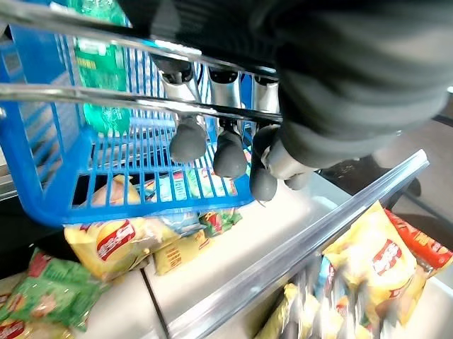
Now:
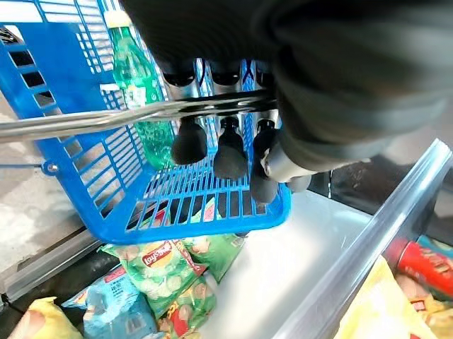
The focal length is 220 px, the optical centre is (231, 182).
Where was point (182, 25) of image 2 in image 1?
on the gripper
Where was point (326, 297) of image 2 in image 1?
[345, 209]
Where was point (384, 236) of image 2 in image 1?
[380, 189]
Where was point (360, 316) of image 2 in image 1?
[359, 224]
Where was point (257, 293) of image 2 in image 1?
[261, 225]
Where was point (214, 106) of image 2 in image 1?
moved
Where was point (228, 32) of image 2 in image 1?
on the gripper
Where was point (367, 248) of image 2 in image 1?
[370, 192]
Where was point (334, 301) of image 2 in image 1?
[349, 211]
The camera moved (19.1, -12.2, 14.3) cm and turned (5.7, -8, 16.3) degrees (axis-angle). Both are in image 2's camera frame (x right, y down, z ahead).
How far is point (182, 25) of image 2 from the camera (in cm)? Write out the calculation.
Same point in image 1: it moves with the camera, so can't triangulate
Depth ~ 6.4 cm
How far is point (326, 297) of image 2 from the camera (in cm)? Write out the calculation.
Same point in image 1: (345, 209)
Lens distortion: small
Without the rotation = (345, 209) rotated by (-5.7, 8, -16.3) degrees = (395, 193)
Shift in y = 193 - 297 = -104 px
Pixels from centre = 193 - 182 = 11 px
Depth = (focal length * move down - pixels from centre * move ahead) / shift = (220 * (-12.2) - 11 * 14.3) / (-104) = (-2684 - 157.3) / (-104) = -2841.3 / (-104) = 27.3 cm
